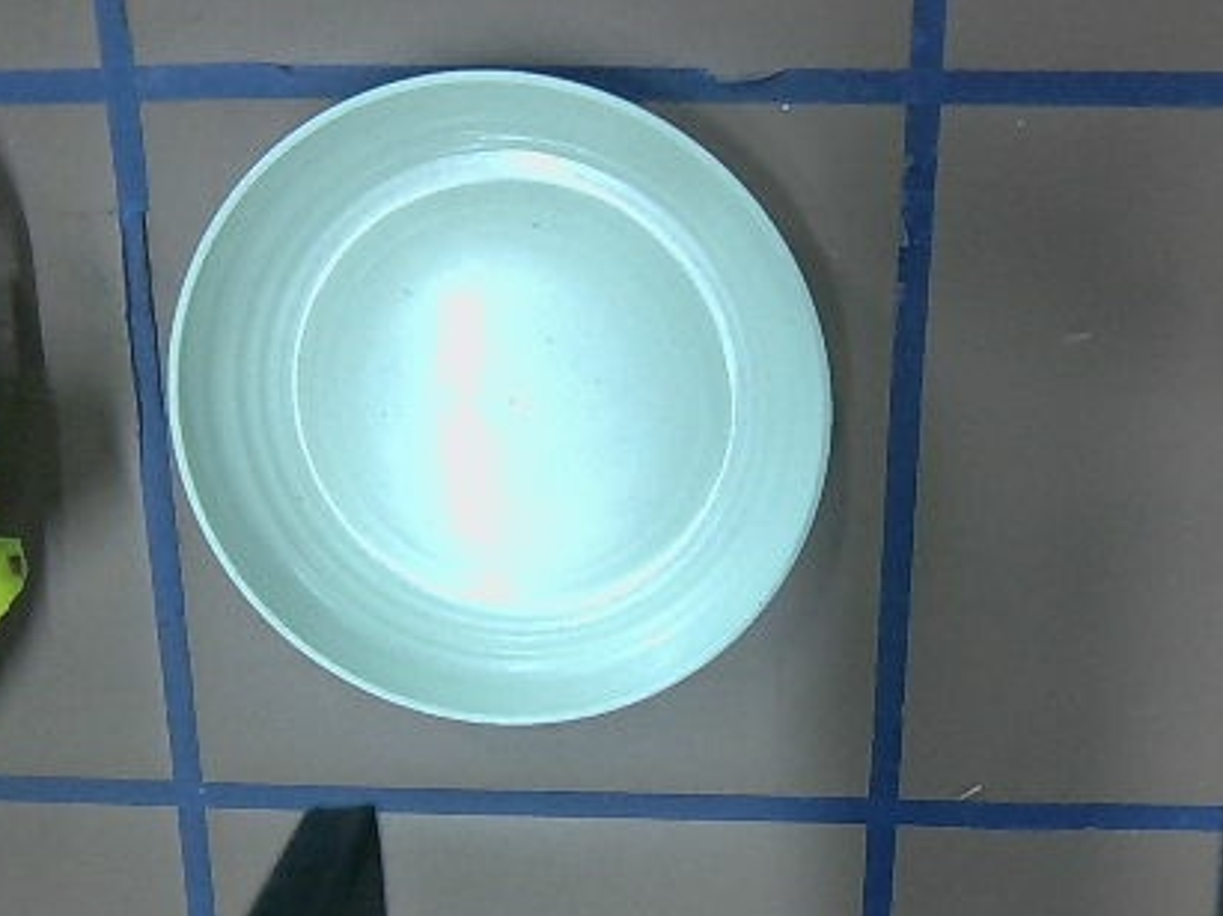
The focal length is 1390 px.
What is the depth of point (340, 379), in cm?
42.8
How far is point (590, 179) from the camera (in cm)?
40.6
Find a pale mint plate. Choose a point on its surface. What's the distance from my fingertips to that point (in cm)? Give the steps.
Where the fingertips would meet: at (799, 829), depth ≈ 15.9 cm
Pale mint plate: at (501, 379), depth ≈ 42.8 cm
Forward = object depth − fingertip depth = 42.8 − 15.9 = 26.9 cm
Right of the fingertips ≈ -7.2 cm
Down from the fingertips ≈ -7.3 cm
Distance = √(forward² + right² + down²) = √(26.9² + (-7.2)² + (-7.3)²) = 28.8 cm
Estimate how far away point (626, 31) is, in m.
0.404
